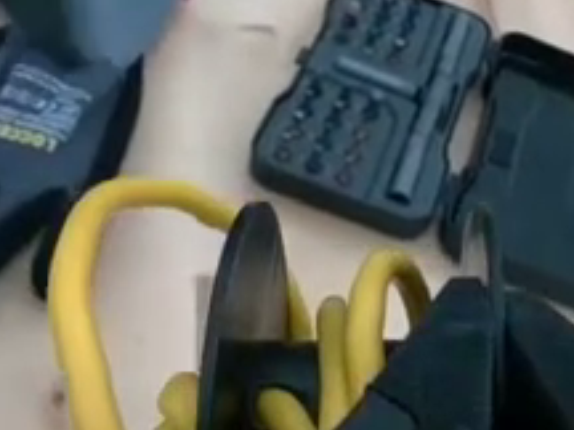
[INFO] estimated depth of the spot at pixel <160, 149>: 0.410 m
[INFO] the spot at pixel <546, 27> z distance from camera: 0.513 m
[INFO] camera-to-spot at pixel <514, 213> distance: 0.416 m
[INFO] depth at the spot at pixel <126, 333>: 0.356 m
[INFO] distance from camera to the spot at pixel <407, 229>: 0.396 m
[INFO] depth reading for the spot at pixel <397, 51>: 0.448 m
